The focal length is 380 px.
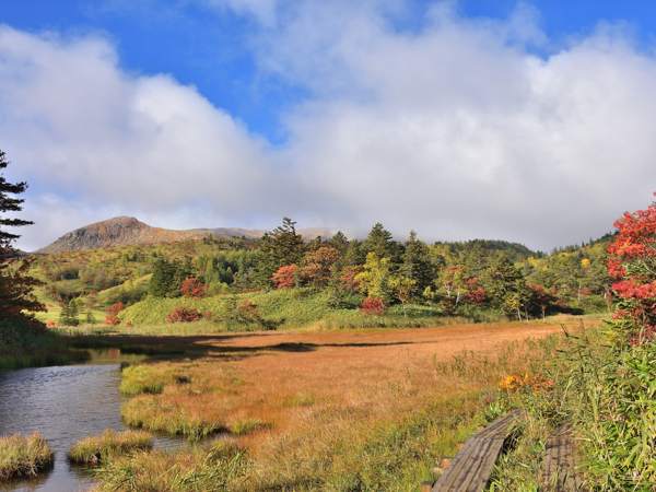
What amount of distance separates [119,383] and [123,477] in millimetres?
15095

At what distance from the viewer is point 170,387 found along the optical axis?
16453 millimetres

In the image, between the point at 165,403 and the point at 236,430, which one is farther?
the point at 165,403

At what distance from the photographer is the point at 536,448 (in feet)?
16.5

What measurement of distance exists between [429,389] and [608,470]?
867 centimetres

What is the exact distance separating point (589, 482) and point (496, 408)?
444 cm

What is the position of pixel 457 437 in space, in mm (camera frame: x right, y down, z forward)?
(2359, 3493, 6965)

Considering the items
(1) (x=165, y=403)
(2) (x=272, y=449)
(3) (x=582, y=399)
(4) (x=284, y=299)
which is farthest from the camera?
(4) (x=284, y=299)

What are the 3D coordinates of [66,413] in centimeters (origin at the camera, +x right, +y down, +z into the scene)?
(-898, 575, 1312)

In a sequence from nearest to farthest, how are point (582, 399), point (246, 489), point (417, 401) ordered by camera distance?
1. point (582, 399)
2. point (246, 489)
3. point (417, 401)

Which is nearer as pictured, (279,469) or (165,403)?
(279,469)

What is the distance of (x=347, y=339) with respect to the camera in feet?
129

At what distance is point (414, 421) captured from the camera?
8.29 m

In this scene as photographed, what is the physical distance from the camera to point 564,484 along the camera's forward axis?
3.99m

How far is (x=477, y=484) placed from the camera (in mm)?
4383

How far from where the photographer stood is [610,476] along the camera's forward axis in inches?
132

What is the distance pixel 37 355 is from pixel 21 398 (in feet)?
47.8

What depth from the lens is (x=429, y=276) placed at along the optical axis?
3066 inches

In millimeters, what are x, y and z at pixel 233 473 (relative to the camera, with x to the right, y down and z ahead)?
(-1522, 3668, 6156)

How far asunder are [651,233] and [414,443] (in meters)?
10.1

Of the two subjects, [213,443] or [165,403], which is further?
[165,403]

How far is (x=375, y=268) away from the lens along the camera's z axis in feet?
213

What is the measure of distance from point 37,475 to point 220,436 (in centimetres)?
415
